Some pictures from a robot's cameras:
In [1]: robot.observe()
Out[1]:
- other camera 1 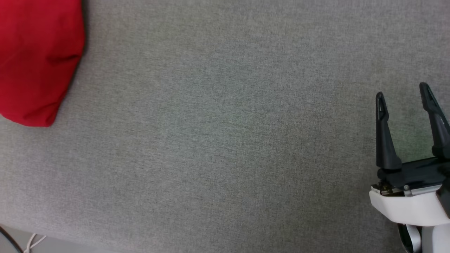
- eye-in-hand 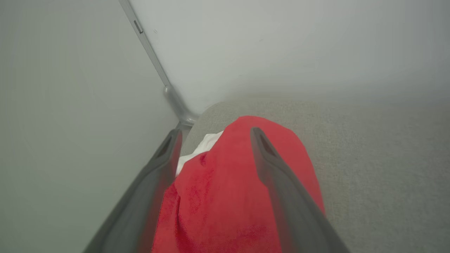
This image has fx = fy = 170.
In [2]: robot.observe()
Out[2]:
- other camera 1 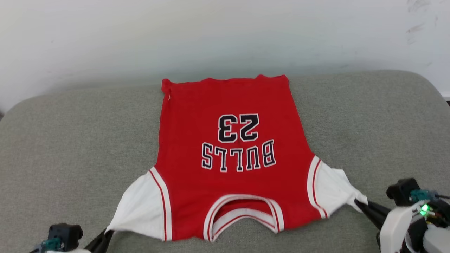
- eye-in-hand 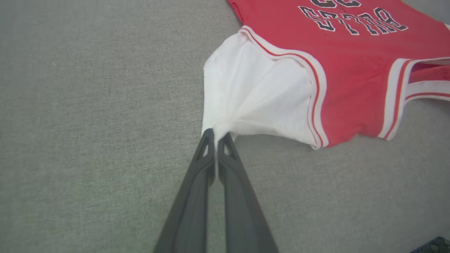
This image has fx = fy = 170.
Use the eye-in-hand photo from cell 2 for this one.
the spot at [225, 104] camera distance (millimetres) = 131
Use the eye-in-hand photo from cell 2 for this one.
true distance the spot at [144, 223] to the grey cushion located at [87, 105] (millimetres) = 115
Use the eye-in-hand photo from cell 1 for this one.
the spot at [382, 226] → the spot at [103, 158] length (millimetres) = 520
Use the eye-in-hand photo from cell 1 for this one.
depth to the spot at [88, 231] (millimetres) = 384
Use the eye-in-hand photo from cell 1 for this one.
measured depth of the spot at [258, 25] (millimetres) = 397
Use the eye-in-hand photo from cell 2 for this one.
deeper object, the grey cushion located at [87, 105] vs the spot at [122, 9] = spot at [122, 9]
